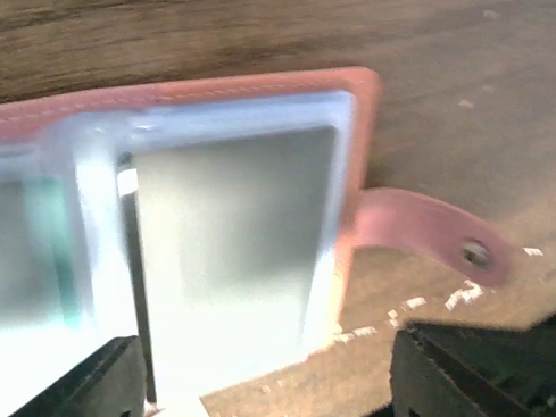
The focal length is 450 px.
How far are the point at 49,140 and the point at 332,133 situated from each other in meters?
0.07

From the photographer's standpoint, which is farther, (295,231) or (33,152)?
(295,231)

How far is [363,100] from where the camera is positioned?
12.3 centimetres

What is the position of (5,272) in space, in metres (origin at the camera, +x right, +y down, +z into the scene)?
(-0.055, 0.013, 0.088)

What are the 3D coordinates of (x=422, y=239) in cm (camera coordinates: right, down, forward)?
(4.6, 1.0, 14.4)

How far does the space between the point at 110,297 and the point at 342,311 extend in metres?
0.10

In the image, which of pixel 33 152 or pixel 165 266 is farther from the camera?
pixel 165 266

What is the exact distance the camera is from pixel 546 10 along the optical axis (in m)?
0.14

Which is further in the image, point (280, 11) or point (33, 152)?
point (280, 11)

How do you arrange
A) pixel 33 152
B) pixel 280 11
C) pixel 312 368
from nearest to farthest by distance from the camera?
1. pixel 33 152
2. pixel 280 11
3. pixel 312 368

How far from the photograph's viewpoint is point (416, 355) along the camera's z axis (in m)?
0.08

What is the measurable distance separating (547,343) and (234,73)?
107mm

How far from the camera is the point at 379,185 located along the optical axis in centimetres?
14.6

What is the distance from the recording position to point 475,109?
0.15 meters

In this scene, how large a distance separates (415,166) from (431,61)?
36 mm

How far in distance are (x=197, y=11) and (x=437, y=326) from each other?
0.11m

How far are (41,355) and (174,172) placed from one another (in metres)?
0.06

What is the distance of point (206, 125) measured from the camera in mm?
95

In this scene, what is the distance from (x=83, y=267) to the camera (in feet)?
0.32

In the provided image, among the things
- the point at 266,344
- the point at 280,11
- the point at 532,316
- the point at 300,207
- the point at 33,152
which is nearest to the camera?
the point at 33,152

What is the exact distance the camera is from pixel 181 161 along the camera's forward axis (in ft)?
0.32

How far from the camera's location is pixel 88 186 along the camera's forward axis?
3.49 inches

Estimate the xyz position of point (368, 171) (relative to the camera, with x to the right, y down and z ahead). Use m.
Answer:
(0.028, -0.012, 0.140)
